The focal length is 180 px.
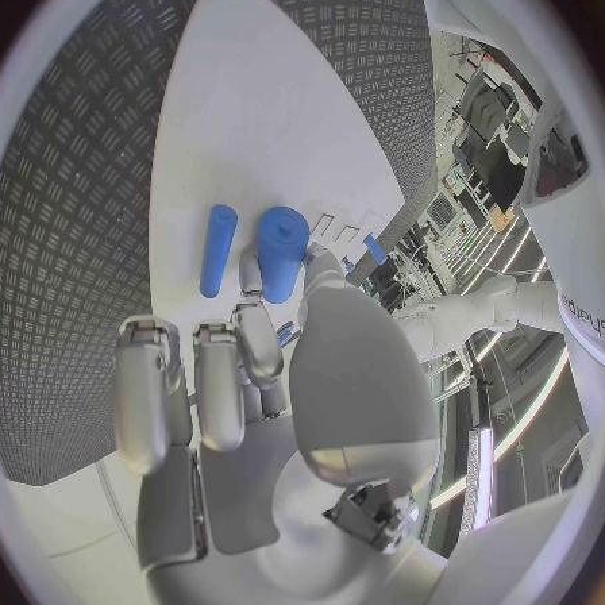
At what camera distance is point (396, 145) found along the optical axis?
0.152 m

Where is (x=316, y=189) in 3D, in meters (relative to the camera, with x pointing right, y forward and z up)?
(0.011, 0.128, 0.068)

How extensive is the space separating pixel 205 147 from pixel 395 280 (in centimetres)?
174.0

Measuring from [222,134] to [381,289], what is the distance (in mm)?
1738

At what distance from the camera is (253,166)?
0.082 m

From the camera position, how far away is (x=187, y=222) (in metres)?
0.077

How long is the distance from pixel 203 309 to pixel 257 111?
123 mm

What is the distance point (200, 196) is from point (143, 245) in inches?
1.46

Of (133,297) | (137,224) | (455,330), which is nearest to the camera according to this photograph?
(137,224)

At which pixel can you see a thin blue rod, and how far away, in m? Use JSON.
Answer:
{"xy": [218, 249], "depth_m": 0.085}

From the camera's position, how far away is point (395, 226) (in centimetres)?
39.8

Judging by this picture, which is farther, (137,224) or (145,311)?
(145,311)

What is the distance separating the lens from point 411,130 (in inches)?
5.71

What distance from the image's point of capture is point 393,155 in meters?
0.164

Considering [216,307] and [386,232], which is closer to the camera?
[216,307]

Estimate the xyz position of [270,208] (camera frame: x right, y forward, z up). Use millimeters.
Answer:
(-20, 110, 48)

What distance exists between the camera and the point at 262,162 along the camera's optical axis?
8.4 cm

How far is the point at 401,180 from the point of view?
0.744ft
